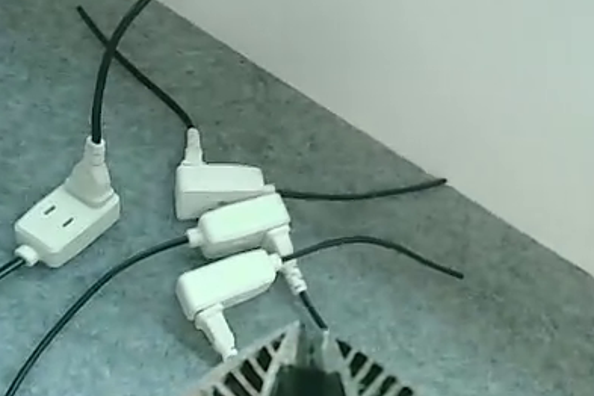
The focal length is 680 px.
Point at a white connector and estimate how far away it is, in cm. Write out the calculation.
Position in the image: (62, 224)
Opposite edges: (29, 263), (107, 173)
Apparent span = sqrt((107 - 29)^2 + (263 - 173)^2) = 119 px
Physical span: about 6.0 cm
Distance = focal length * physical span / apparent span = 680 * 6.0 / 119 = 34.3 cm
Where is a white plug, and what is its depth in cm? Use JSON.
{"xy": [204, 186], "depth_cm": 38.3}
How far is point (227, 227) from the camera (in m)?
0.373
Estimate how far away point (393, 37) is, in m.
0.423
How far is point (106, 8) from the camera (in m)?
0.472
